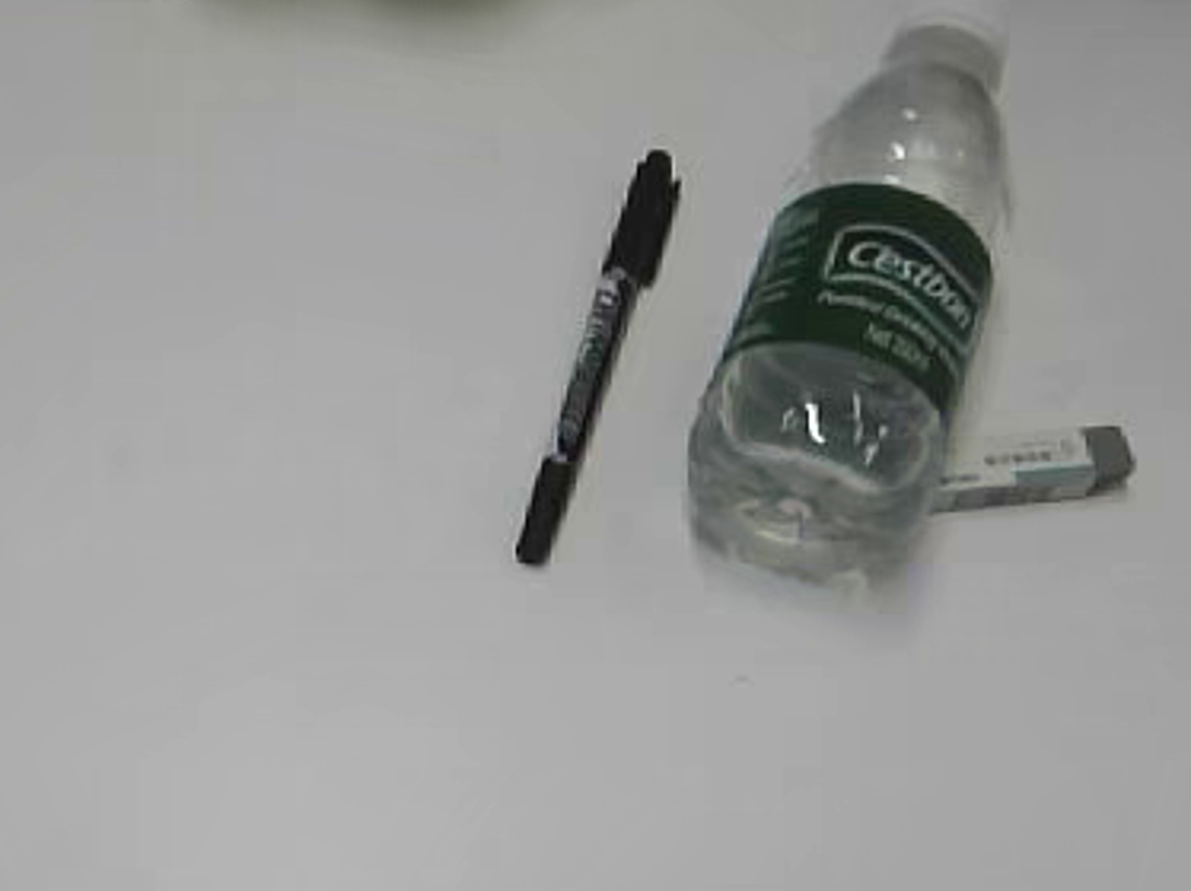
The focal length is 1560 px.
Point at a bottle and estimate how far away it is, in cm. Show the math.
Location: (829, 405)
Opposite edges: (764, 255), (982, 327)
Apparent size = √((982 - 764)² + (327 - 255)²) = 230 px
Real size ≈ 5.5 cm
Distance from the camera = focal length · real size / apparent size = 1560 · 5.5 / 230 = 37.3 cm
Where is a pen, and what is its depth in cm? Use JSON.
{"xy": [632, 268], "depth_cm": 42.9}
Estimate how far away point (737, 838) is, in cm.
35.8
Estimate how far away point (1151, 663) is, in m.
0.381
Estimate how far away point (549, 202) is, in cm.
45.1
